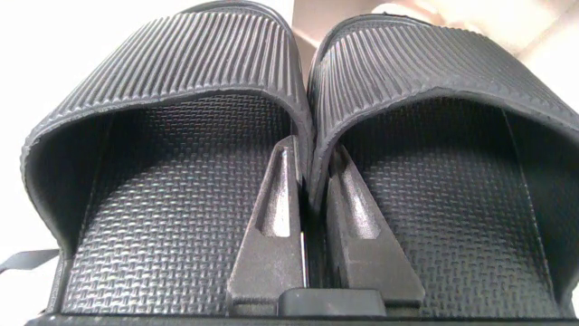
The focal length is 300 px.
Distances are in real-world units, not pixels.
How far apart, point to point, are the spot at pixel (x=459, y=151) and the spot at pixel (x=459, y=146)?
0.3 cm.
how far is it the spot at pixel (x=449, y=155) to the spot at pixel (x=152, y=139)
14.3 cm.
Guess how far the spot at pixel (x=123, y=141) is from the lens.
12.5 cm.
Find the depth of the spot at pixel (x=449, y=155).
14.2 cm.
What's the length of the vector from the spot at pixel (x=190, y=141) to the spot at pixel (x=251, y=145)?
3.0 cm.
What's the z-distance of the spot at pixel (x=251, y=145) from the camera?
14.5 cm.
